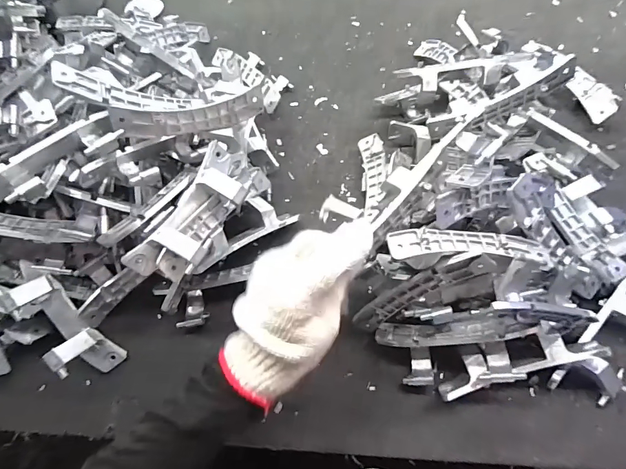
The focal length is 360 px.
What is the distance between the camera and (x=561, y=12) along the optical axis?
0.59 meters

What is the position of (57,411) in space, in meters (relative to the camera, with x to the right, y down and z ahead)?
(-0.280, 0.194, 0.401)

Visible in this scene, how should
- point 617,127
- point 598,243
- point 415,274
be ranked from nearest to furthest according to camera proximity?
point 415,274 < point 598,243 < point 617,127

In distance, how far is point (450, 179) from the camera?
335mm

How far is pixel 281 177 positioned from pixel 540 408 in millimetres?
392

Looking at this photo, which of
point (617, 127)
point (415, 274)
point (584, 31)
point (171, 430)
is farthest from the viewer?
point (584, 31)

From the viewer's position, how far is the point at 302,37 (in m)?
0.62

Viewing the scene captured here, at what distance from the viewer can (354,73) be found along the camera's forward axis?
57.6 cm

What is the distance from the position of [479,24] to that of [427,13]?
3.40 inches

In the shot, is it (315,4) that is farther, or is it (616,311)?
(315,4)

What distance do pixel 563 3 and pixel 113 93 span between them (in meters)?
0.70

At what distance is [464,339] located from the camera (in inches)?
13.81

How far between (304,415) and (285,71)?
494mm

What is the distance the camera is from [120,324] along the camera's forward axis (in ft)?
1.42

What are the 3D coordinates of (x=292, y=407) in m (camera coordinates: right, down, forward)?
(-0.021, 0.179, 0.378)

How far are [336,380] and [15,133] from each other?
1.309 feet

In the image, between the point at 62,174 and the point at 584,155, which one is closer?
the point at 62,174

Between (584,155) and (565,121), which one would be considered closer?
(584,155)

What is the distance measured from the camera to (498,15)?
1.982 feet

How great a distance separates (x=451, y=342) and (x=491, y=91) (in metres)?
0.30

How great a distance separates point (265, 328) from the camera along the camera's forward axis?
26.8 cm

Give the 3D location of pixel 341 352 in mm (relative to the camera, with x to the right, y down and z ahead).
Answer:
(31, 130, 400)

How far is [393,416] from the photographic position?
36.2 cm
